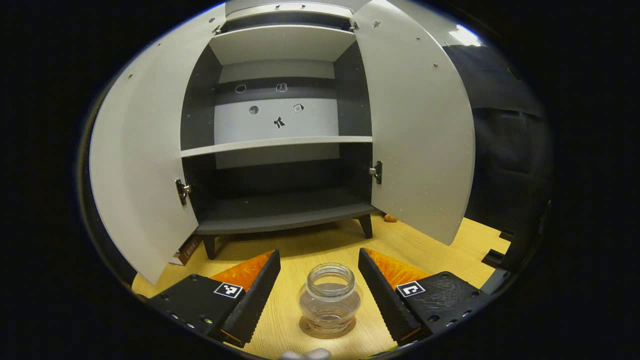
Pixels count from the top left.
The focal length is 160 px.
I'd like the distance from the camera to the small stickers at x=279, y=121.
a) 0.333 metres b) 0.521 metres
b) 0.521 metres
I'd like the distance from the camera to the point at x=221, y=94.
a) 0.426 metres b) 0.835 metres
a) 0.426 metres
I'd like the distance from the camera to the point at x=342, y=73.
a) 0.249 metres b) 0.812 metres c) 0.450 metres d) 1.465 metres
c) 0.450 metres
I'd like the distance from the camera to the point at x=417, y=150.
a) 0.238 metres b) 0.476 metres
a) 0.238 metres
I'd like the distance from the camera to the point at x=436, y=219.
a) 0.410 metres b) 0.105 metres c) 0.207 metres d) 0.811 metres
c) 0.207 metres
I'd like the distance from the camera to the point at x=412, y=120.
a) 0.839 metres b) 0.233 metres c) 0.442 metres
b) 0.233 metres
What's the camera depth reading for the point at x=360, y=101?
a) 0.182 metres b) 0.040 metres c) 0.085 metres d) 0.389 metres
d) 0.389 metres
I want to know how far the point at x=225, y=288 is from the camera.
a) 0.033 metres b) 0.063 metres c) 0.017 metres
b) 0.063 metres
